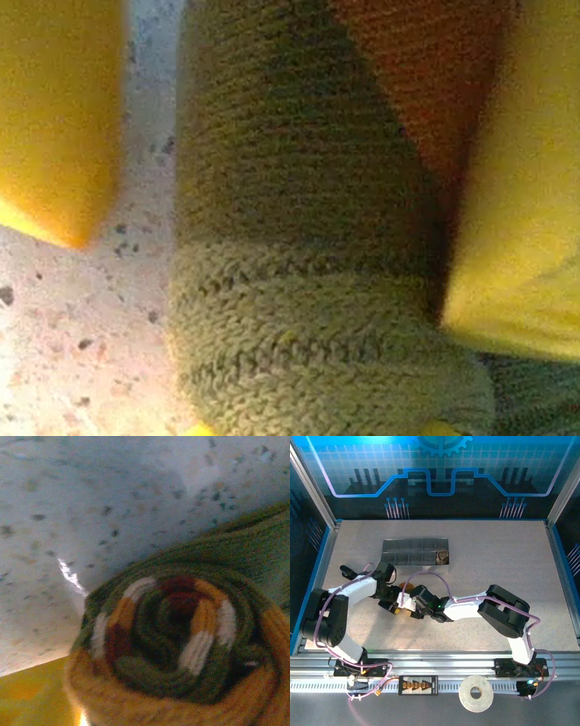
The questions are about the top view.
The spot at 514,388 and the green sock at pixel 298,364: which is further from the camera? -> spot at 514,388
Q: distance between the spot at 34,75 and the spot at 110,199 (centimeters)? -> 3.8
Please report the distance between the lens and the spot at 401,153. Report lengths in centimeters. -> 8.6
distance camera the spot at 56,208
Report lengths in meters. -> 0.100
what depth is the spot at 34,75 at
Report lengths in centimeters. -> 8.3
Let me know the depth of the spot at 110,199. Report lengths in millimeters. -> 118
